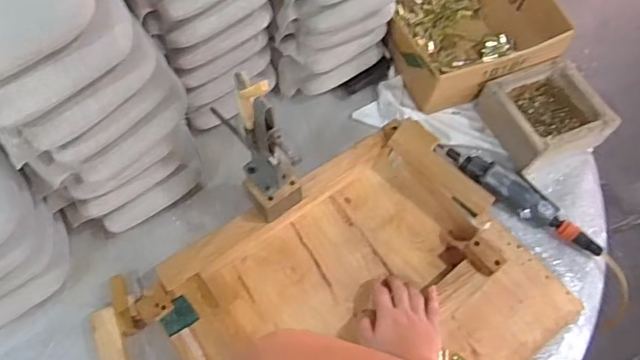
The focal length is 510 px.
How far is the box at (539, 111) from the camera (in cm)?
89.6
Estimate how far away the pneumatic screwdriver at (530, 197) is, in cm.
85.0
